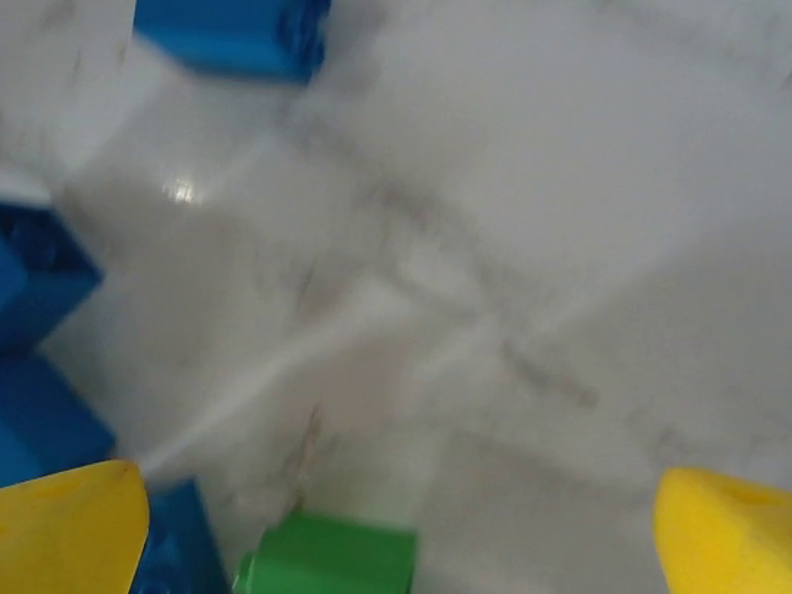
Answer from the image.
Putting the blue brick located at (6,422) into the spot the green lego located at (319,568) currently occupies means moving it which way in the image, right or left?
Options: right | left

right

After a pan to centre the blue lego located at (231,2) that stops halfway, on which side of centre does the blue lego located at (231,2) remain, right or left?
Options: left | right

left

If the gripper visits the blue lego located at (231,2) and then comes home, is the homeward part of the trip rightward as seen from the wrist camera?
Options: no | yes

yes

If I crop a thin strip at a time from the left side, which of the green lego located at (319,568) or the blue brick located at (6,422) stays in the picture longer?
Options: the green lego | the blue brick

the green lego

